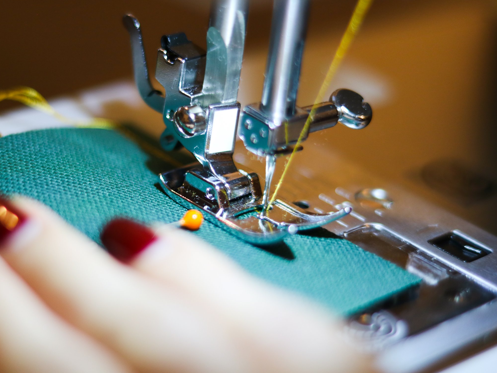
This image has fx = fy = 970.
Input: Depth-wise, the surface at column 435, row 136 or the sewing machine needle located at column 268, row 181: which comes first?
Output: sewing machine needle located at column 268, row 181
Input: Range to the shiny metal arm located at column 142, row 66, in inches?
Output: 7.2
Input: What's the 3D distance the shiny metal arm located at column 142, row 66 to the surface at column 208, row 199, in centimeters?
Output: 3.0
